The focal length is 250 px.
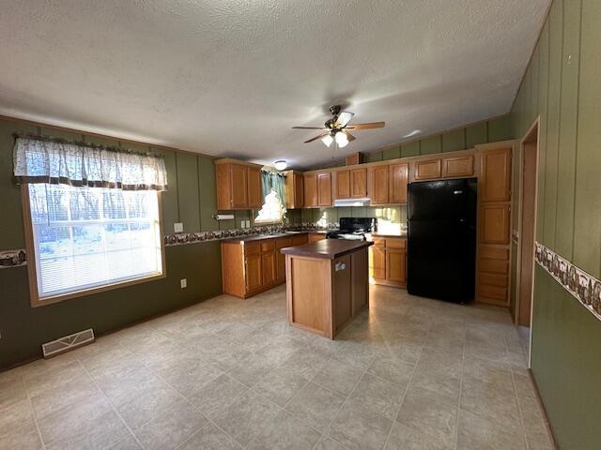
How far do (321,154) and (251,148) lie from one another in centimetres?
152

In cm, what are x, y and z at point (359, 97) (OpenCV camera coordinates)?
(61, -132, 254)

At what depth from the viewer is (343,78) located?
2146mm

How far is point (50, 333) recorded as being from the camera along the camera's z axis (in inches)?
98.5

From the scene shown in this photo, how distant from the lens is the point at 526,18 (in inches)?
65.8

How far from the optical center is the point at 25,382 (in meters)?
2.08

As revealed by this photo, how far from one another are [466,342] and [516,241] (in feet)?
4.42

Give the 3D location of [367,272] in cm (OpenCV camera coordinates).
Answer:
(93, 66, 341)

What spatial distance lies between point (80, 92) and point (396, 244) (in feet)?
13.9

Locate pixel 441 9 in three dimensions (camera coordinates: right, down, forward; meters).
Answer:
(0.88, -1.34, 1.52)

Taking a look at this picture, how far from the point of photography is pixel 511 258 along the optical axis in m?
3.15

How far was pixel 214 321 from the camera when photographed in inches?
124

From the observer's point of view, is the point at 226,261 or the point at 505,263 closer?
the point at 505,263

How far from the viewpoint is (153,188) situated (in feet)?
10.6

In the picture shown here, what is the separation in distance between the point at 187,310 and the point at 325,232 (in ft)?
9.47

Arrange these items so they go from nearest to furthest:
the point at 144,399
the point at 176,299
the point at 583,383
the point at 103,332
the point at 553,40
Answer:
1. the point at 583,383
2. the point at 553,40
3. the point at 144,399
4. the point at 103,332
5. the point at 176,299

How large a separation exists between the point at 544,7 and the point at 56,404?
434 centimetres

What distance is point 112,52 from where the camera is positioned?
1.58 m

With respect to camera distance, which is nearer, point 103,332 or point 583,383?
point 583,383

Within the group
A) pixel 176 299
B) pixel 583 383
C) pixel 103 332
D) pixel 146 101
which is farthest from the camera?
pixel 176 299

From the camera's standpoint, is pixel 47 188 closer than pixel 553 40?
No

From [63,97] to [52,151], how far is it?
0.78 m

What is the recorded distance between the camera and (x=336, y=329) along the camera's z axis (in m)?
2.69
